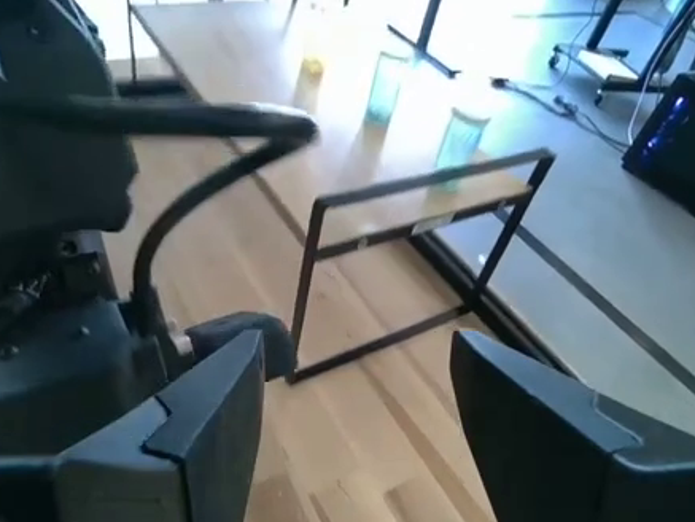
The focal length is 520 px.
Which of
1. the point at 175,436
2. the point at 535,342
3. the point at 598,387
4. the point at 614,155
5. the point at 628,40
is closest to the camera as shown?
the point at 175,436

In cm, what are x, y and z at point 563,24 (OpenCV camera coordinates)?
(163.7, -179.7, 399.1)

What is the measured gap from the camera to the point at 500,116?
282.5cm

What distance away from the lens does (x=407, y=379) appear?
435 mm

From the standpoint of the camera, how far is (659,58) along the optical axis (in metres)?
3.12

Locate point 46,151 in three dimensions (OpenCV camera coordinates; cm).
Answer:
(-9.1, -3.3, 14.9)

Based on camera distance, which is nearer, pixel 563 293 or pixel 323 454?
pixel 323 454

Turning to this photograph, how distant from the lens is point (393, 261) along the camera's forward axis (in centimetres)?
53.7

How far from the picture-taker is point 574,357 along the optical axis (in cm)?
166.1

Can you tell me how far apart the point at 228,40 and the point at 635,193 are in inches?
99.10

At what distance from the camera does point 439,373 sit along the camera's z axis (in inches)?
17.56

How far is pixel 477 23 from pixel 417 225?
3973mm

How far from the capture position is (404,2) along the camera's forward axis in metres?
3.73

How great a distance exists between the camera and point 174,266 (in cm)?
47.0

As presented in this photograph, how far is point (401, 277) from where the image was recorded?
52.3 cm

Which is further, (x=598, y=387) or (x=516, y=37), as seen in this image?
(x=516, y=37)

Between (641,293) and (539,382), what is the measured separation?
7.153ft

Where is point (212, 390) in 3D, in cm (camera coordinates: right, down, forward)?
(-2.0, 1.9, 7.4)

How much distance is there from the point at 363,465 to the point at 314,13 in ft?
1.56

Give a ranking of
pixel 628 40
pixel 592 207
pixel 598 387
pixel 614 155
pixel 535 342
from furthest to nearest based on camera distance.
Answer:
pixel 628 40 > pixel 614 155 > pixel 592 207 > pixel 598 387 > pixel 535 342

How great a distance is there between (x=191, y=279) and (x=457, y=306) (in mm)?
253

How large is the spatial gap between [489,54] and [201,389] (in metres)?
3.78

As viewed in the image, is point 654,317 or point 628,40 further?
point 628,40
